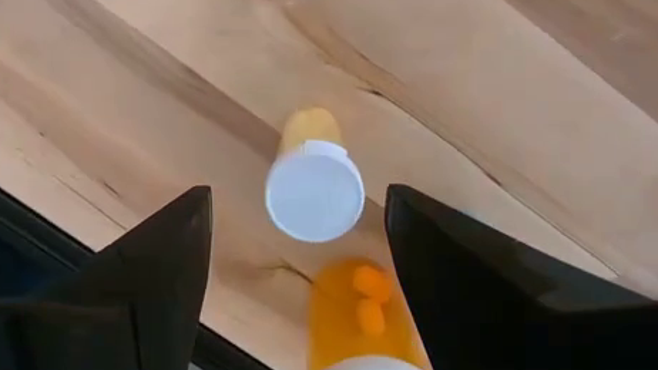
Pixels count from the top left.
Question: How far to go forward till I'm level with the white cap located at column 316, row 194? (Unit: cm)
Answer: 1.3

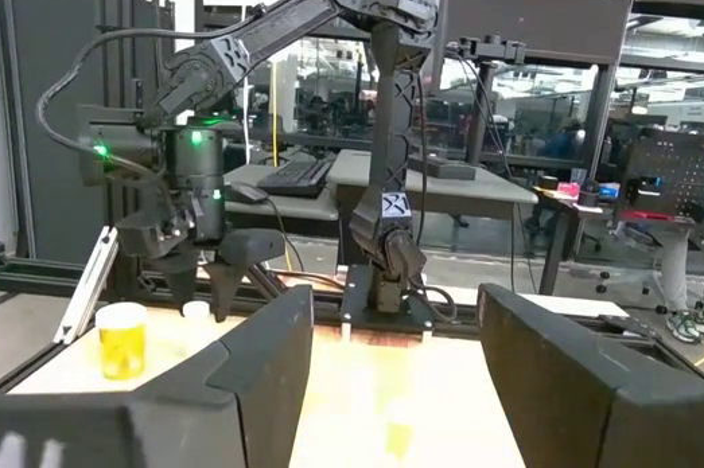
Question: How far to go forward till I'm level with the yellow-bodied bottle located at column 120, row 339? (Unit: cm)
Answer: 25.8

